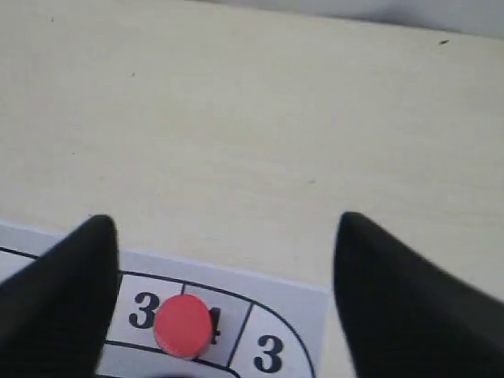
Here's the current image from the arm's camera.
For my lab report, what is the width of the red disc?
33 mm

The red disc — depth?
255 mm

